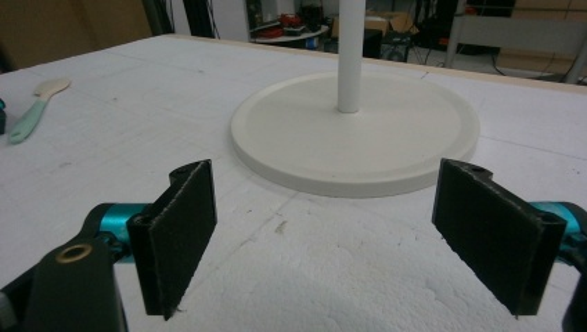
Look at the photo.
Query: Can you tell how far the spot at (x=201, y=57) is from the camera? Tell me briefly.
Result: Somewhere near 19.8 inches.
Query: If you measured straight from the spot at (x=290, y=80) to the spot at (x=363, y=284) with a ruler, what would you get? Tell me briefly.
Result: Around 9.7 inches.
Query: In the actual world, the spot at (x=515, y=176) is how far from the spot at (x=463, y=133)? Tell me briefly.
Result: About 1.7 inches apart.
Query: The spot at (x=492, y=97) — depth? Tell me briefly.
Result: The camera is 11.6 inches from the spot at (x=492, y=97).
